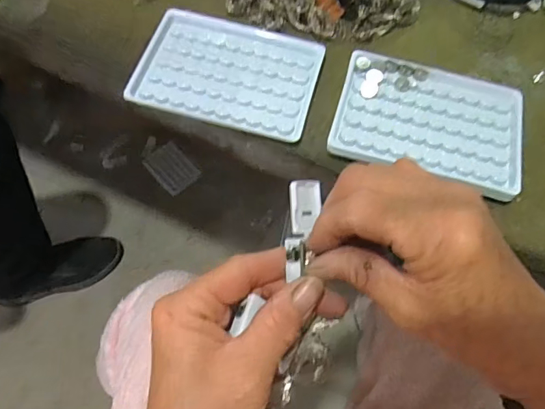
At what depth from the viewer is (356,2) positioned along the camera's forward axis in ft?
1.257

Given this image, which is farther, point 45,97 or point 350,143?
point 45,97

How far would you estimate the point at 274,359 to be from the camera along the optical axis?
0.708 ft

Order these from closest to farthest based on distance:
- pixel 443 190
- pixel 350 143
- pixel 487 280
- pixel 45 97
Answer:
pixel 487 280, pixel 443 190, pixel 350 143, pixel 45 97

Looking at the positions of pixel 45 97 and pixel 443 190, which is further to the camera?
pixel 45 97

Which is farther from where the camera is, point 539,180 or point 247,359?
point 539,180

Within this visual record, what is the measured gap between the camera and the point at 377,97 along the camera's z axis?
336 mm

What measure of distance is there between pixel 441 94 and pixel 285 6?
145mm

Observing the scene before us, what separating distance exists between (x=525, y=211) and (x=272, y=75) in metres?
0.206

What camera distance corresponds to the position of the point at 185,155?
1.121m

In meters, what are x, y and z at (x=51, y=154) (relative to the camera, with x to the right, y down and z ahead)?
(-0.545, -0.124, 1.131)

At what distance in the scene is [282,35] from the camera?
0.371 m

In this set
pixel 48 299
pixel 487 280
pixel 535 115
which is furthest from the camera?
pixel 48 299

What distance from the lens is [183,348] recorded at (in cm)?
20.9

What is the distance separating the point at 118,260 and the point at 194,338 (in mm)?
872

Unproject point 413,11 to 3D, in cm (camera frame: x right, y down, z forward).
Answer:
(11.9, -16.3, 39.0)

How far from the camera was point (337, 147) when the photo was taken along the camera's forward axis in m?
0.315

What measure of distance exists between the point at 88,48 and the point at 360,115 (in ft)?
0.738

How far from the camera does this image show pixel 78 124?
1098 millimetres

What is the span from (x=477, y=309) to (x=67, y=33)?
0.353 meters

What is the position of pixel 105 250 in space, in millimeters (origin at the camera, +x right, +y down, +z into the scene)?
(-363, 100, 1001)

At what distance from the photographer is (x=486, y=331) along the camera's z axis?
0.185 metres

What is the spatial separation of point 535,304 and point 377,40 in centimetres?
25.9
